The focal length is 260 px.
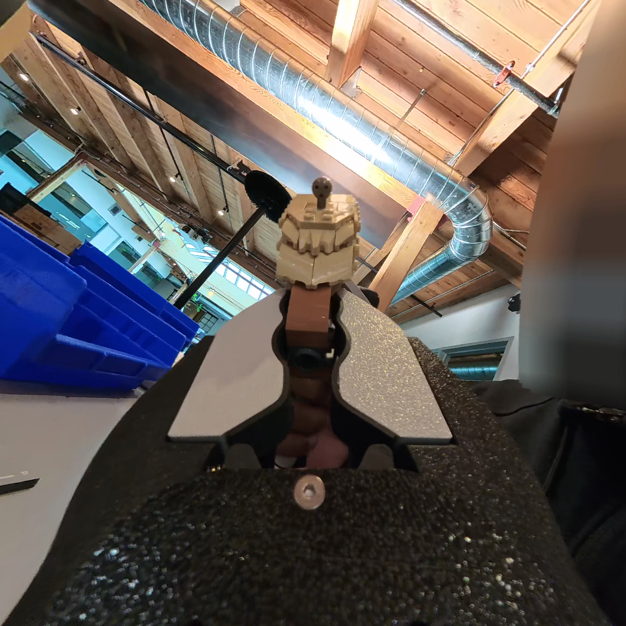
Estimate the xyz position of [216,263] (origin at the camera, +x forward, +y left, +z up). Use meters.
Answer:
(1.589, 0.581, 0.299)

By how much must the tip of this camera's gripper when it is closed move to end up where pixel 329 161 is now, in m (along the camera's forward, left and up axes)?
(2.286, -0.156, 1.393)

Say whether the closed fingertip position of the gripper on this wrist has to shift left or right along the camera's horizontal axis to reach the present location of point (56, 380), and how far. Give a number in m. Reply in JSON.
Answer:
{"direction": "left", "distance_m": 0.256}

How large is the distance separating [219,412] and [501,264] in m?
2.909

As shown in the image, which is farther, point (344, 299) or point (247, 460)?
point (344, 299)

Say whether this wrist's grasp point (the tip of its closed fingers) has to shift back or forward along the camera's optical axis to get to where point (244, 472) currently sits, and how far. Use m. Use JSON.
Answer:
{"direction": "back", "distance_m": 0.091}

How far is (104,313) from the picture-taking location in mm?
434

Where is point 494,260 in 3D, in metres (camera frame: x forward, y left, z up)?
(2.369, -1.634, 0.469)

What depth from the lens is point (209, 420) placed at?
0.214 ft

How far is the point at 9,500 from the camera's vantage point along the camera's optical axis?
0.136 meters

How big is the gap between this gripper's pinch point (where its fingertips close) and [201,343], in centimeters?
6.8

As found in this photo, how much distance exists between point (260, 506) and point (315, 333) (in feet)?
0.194

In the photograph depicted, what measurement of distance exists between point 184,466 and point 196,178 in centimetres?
599.5

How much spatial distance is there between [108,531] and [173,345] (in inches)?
16.86

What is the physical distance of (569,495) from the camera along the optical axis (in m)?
0.192

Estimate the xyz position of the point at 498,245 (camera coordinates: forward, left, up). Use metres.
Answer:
(2.280, -1.606, 0.587)

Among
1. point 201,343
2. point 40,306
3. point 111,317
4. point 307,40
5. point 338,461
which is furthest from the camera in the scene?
point 307,40

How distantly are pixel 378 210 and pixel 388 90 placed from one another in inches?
38.31

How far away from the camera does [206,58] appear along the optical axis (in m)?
2.290

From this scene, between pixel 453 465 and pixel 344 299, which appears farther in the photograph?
pixel 344 299

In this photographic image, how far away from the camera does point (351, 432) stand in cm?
7.1

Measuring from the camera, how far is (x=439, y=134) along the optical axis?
2299 millimetres

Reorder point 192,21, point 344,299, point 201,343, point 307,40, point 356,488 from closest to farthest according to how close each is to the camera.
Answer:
point 356,488 → point 201,343 → point 344,299 → point 192,21 → point 307,40

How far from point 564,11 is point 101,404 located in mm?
2673

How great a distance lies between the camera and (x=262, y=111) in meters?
2.431

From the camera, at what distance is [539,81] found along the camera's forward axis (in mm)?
1464

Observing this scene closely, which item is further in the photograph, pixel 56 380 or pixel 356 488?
pixel 56 380
